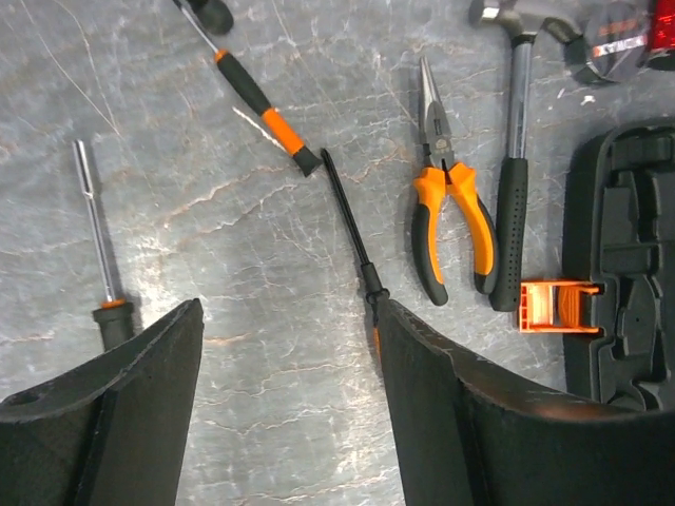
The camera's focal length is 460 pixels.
Query: Which sideways direction, right or left, would bring the gripper nearer to the short screwdriver at x=113, y=316 as the camera sees it? Return JSON.
Result: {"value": "left"}
Query: Consider two statements: the hammer at x=536, y=20 is to the right of the short screwdriver at x=113, y=316, and the hammer at x=536, y=20 is to the left of the short screwdriver at x=113, y=316. Which statement holds, the first claim or the second claim? Return JSON.
Result: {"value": "the first claim"}
Query: If you guide a person facing the camera toward the pliers at x=445, y=178 by clock directions, with 12 straight ahead, is it closer to 3 o'clock or 9 o'clock? Return JSON.
Result: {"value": "9 o'clock"}
